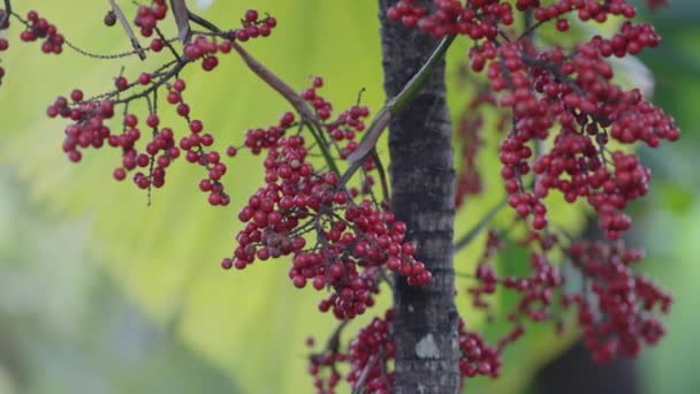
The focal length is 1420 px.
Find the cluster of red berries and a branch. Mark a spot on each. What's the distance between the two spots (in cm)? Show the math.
Cluster of red berries: pixel (579, 123), depth ≈ 92.3 cm
Branch: pixel (394, 108), depth ≈ 99.9 cm
Gap across the image ≈ 11.9 cm
Depth gap = 99.9 − 92.3 = 7.6 cm
Distance = √(gap across the image² + depth gap²) = √(11.9² + 7.6²) = 14.1 cm
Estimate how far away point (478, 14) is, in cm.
94.1
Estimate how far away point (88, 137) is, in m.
0.973
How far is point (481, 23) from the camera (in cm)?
93.1
